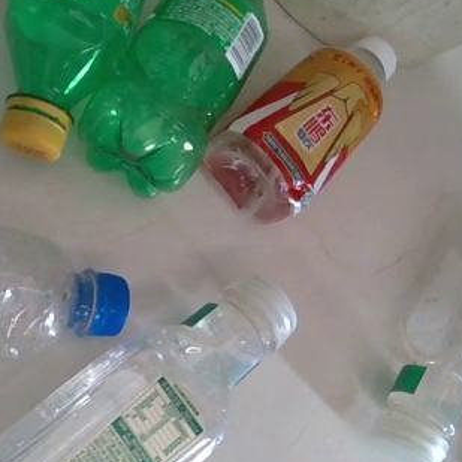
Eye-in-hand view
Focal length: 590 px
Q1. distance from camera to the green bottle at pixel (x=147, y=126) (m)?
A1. Looks like 0.271 m.

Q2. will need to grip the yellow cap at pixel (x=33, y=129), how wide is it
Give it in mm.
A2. 29 mm

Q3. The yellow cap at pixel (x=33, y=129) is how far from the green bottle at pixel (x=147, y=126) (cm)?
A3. approx 5.1 cm

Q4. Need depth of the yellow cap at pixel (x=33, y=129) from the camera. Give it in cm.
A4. It's roughly 26.4 cm from the lens.

